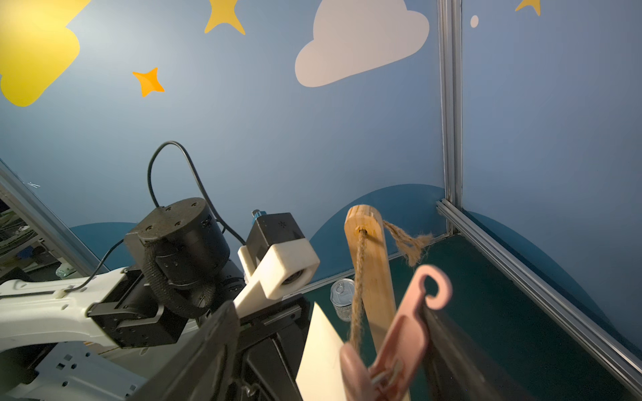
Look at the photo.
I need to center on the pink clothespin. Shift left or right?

right

